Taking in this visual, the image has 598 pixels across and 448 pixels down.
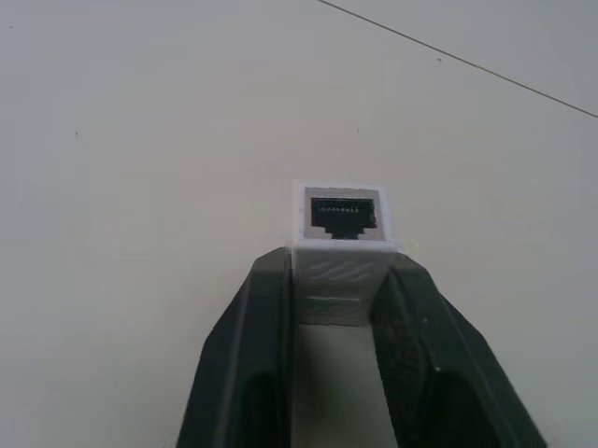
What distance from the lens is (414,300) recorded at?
2.71 inches

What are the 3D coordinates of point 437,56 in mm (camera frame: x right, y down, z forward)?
(68, -84, 182)

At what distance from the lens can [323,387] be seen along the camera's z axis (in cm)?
8.7

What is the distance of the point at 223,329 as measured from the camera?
0.06 m

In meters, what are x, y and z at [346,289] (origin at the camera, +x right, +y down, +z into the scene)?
(0.011, 0.015, 0.085)

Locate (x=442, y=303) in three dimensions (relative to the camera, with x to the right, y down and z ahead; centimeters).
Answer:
(2.6, 1.5, 6.8)

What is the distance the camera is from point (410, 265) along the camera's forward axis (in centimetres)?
7.9

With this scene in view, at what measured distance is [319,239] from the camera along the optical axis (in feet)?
0.25

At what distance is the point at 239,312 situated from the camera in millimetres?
67

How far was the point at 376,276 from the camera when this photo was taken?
81 mm

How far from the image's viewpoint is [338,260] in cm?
7.7

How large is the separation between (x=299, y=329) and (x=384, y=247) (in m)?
0.03

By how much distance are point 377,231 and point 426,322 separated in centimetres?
2.0

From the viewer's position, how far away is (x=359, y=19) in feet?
0.64
